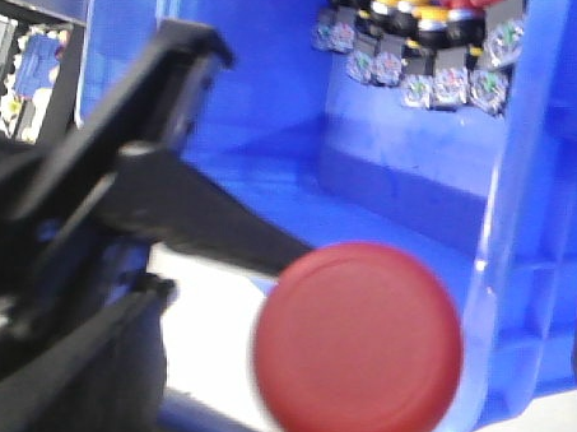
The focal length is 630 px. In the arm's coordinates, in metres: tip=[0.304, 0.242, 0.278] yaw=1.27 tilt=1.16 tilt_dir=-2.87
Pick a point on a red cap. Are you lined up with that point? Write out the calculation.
Red cap: pixel (358, 347)
Where the gripper would land if lowered vertically: (372, 332)
Gap right in the picture ≈ 0.008 m, ignoring height (the point only appears left of the landing spot because of the viewpoint)
Gap up in the picture ≈ -0.005 m
Picture right, in the arm's axes = (cos(yaw), sin(yaw)) = (cos(1.27), sin(1.27)) = (0.296, 0.955)
Picture up, in the arm's axes = (-sin(yaw), cos(yaw)) = (-0.955, 0.296)
Move = gap right · picture right + gap up · picture up = 0.008 · (0.296, 0.955) + (-0.005) · (-0.955, 0.296) = (0.007, 0.006) m
New position = tip + move = (0.304, 0.242) + (0.007, 0.006) = (0.311, 0.248) m
Distance to move = √(0.007² + 0.006²) = 0.009 m
Lined up (within 0.02 m)? 0.009 < 0.02, so yes
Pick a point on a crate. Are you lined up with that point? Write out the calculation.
Crate: pixel (511, 203)
Where the gripper would land if lowered vertically: (372, 332)
Gap right in the picture ≈ -0.018 m, ignoring height (the point only appears right of the landing spot because of the viewpoint)
Gap up in the picture ≈ 0.054 m
Picture right, in the arm's axes = (cos(yaw), sin(yaw)) = (cos(1.27), sin(1.27)) = (0.296, 0.955)
Picture up, in the arm's axes = (-sin(yaw), cos(yaw)) = (-0.955, 0.296)
Move = gap right · picture right + gap up · picture up = -0.018 · (0.296, 0.955) + 0.054 · (-0.955, 0.296) = (-0.057, -0.001) m
New position = tip + move = (0.304, 0.242) + (-0.057, -0.001) = (0.247, 0.241) m
Distance to move = √((-0.057)² + (-0.001)²) = 0.057 m
Lined up (within 0.02 m)? 0.057 ≥ 0.02, so no
